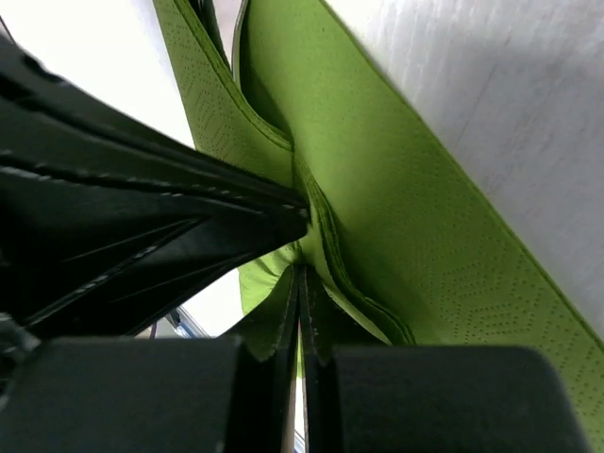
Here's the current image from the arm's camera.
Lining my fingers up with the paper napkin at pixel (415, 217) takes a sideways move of 3.3 cm right.
